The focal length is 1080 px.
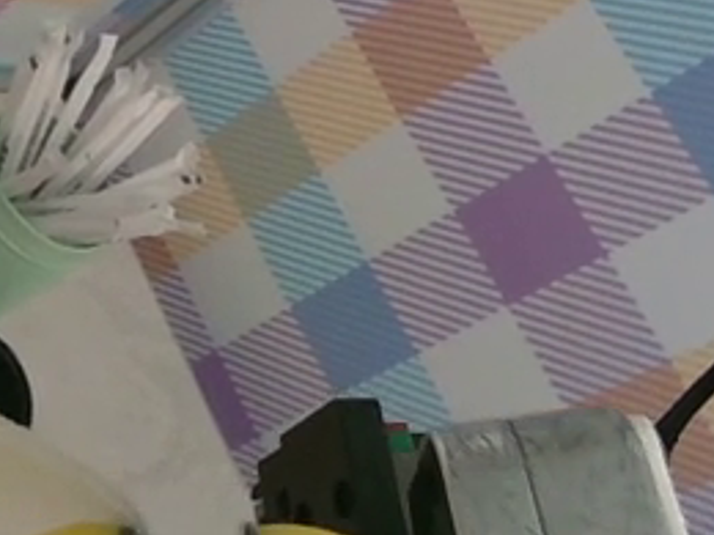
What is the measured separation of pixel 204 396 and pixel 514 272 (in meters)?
0.32

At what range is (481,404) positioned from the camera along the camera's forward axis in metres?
0.91

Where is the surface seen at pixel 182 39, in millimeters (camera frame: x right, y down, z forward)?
(-163, -214, 992)

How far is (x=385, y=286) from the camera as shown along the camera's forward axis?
3.073 feet

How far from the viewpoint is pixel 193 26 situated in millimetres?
983

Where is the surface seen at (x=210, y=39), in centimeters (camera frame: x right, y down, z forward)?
(-13.6, -21.2, 98.3)

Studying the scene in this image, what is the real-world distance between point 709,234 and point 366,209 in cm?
26.9

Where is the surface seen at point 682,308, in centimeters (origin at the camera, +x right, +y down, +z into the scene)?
(23.3, 2.8, 84.1)

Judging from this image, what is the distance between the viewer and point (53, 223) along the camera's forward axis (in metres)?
0.65

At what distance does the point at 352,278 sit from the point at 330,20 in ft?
0.74

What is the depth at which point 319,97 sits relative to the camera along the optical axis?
0.94 metres

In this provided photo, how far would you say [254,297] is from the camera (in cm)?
98.9

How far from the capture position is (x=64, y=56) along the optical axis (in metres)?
0.62

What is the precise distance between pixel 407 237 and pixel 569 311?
14.3 cm

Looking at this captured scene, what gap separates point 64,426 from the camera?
0.78 m

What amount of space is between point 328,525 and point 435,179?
28.80 inches

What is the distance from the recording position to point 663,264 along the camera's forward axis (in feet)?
2.77

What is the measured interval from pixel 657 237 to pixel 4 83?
0.56 m
